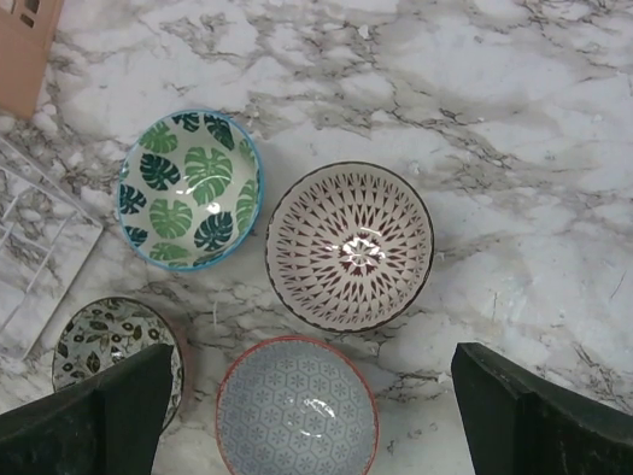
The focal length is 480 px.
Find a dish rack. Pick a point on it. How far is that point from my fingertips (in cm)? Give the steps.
Where the fingertips would meet: at (312, 349), depth ~ 14.9 cm
Dish rack: at (22, 235), depth ~ 45.6 cm
Ahead = object depth - fingertip depth = 45.6 - 14.9 = 30.7 cm
Right of the fingertips ~ -29.6 cm
Down from the fingertips ~ -7.2 cm
Distance = sqrt(ahead**2 + right**2 + down**2) = sqrt(30.7**2 + (-29.6)**2 + (-7.2)**2) = 43.2 cm
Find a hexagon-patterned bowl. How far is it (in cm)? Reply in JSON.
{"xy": [298, 433], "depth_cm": 34.5}
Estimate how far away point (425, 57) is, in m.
0.367
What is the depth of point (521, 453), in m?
0.098
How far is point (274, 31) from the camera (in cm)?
40.0
